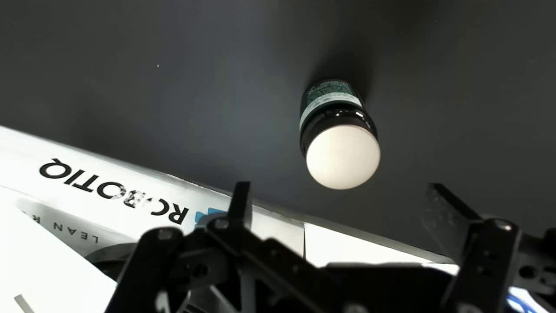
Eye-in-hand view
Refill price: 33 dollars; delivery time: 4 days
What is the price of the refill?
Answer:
33 dollars
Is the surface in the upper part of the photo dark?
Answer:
Yes, it's dark grey
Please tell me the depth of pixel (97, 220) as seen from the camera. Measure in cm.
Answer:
32.9
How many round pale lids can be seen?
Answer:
Just one
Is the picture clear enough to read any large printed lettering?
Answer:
Yes, the large black lettering at the lower left is sharp enough to read, though partly worn.
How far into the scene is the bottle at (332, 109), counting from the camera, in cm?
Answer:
24.9
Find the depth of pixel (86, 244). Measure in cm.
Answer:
33.2
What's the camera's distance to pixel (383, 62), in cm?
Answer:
31.8
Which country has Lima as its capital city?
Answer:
Lima is the capital city of Peru.
